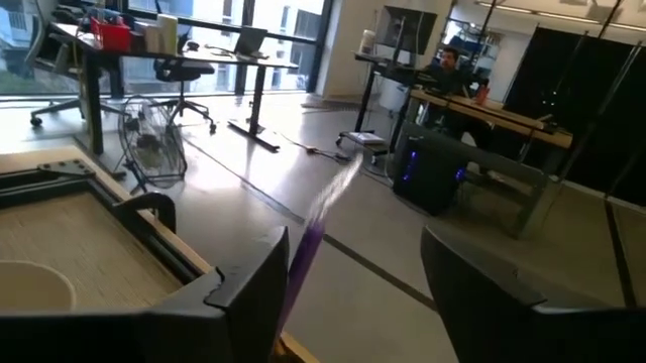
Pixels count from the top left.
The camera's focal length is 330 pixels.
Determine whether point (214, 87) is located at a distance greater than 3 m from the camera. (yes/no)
yes
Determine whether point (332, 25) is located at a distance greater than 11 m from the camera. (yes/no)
no
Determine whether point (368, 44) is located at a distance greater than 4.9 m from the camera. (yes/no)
no
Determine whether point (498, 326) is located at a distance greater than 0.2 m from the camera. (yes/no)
no
